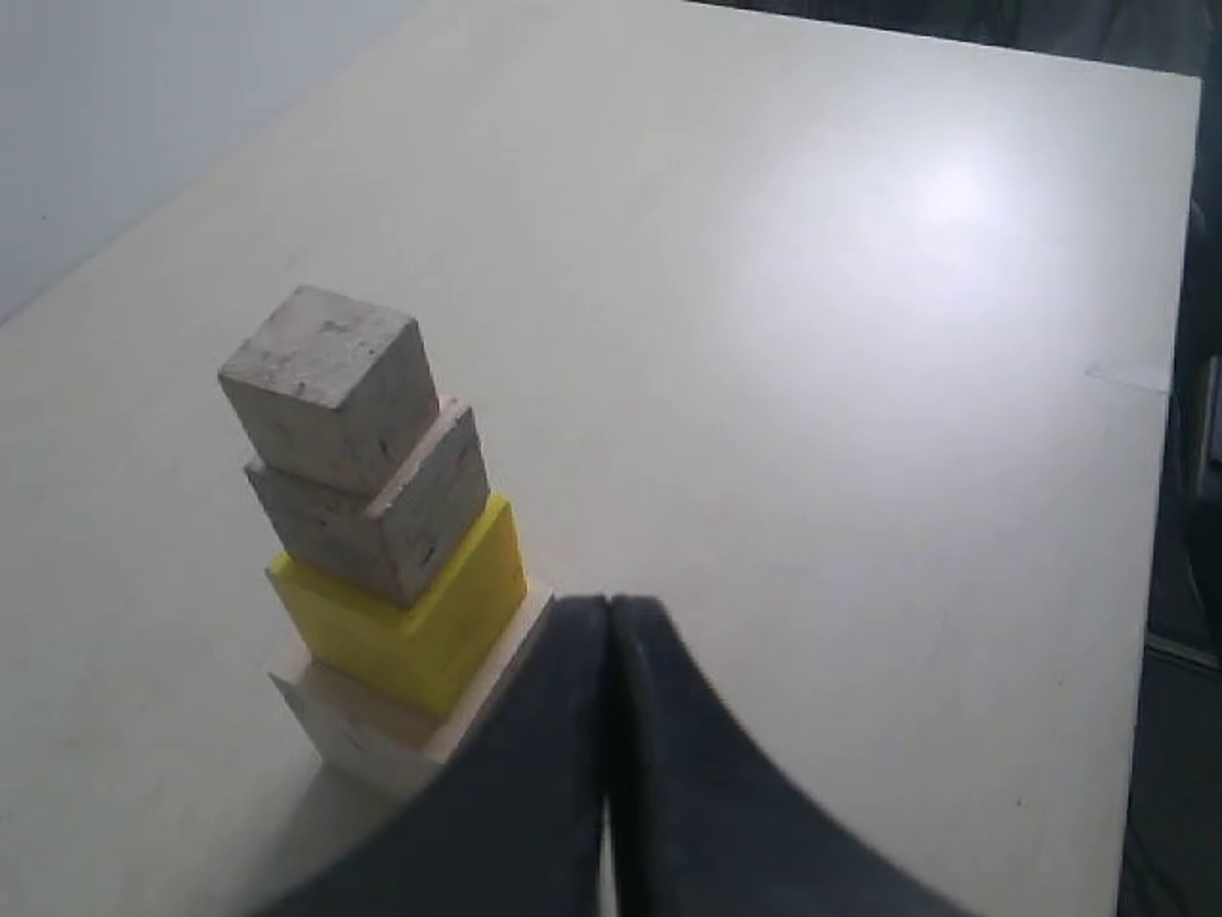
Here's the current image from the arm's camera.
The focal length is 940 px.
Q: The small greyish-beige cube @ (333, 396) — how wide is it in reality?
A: I'd say 53 mm.
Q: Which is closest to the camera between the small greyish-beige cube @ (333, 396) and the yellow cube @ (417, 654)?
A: Pretty sure it's the small greyish-beige cube.
